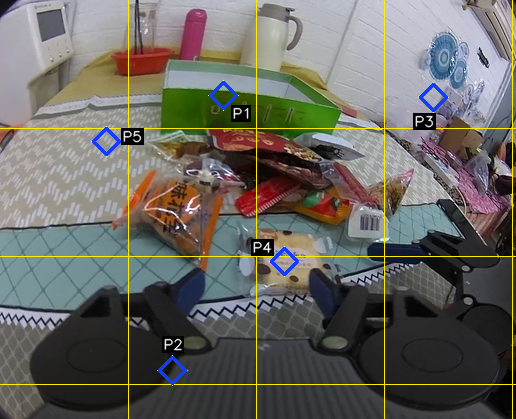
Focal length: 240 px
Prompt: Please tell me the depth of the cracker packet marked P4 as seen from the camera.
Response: 0.196 meters

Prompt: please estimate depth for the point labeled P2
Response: 0.048 meters

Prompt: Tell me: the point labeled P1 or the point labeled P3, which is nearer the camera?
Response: the point labeled P1

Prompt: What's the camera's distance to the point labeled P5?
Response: 0.265 meters

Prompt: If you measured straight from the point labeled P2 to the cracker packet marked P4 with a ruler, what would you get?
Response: 0.153 meters

